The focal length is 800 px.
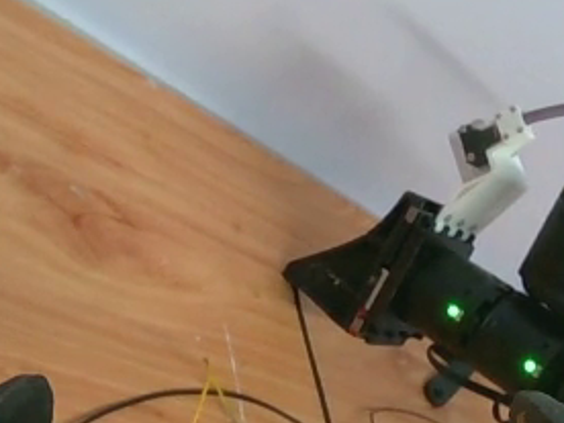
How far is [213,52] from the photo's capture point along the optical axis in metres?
0.612

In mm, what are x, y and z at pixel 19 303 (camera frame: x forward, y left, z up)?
(401, 133, -47)

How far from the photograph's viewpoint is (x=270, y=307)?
1.835ft

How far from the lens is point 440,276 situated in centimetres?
49.4

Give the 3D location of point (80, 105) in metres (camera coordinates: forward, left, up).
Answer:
(0.517, 0.128, 0.066)

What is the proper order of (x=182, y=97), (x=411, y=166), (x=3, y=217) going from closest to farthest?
(x=3, y=217) → (x=182, y=97) → (x=411, y=166)

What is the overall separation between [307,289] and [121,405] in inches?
7.38

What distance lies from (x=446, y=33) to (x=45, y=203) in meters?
0.336

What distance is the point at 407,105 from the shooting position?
67.7 centimetres

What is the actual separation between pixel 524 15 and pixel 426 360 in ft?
0.953

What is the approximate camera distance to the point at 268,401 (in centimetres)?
50.5

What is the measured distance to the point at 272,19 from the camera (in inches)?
23.42

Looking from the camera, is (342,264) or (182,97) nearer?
(342,264)

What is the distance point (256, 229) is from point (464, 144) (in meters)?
0.170

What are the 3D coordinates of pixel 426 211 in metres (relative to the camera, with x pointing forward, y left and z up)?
(0.506, -0.090, -0.001)

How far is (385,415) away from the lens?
597 mm

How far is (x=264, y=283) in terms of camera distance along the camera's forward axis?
567 mm

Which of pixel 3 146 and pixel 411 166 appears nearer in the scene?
pixel 3 146

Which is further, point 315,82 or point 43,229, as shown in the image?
point 315,82

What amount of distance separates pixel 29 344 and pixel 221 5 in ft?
0.964

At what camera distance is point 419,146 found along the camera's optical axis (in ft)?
2.365

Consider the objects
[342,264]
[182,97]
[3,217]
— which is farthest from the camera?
[182,97]

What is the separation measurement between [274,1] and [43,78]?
176 mm
